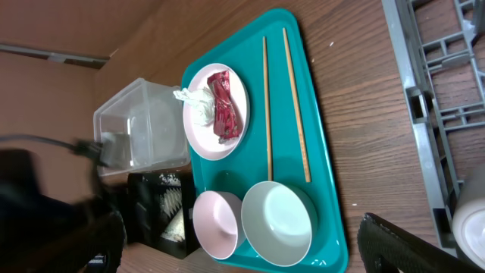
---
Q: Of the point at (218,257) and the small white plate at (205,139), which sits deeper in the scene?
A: The small white plate at (205,139).
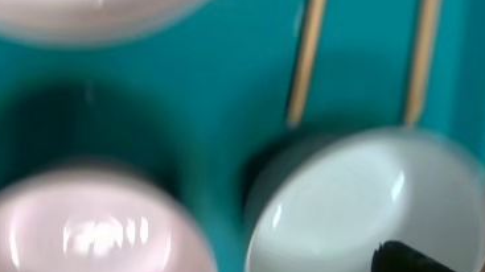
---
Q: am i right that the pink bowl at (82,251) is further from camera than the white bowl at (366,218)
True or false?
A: False.
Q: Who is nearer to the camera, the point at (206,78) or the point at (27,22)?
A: The point at (27,22).
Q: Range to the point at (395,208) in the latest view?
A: 253 millimetres.
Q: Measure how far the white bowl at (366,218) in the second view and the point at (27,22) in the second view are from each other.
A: 202 millimetres.
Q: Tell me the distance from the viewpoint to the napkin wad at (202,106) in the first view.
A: 472 millimetres.
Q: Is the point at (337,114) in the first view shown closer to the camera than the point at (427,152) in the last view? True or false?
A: False.
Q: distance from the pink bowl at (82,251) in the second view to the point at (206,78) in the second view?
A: 106 millimetres.
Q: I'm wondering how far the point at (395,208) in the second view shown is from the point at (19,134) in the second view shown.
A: 203 millimetres.
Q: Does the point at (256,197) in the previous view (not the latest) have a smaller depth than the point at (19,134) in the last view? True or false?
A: False.
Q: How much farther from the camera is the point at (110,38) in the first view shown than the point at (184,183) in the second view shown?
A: 575 millimetres.
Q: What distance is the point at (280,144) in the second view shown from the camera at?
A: 229 millimetres.
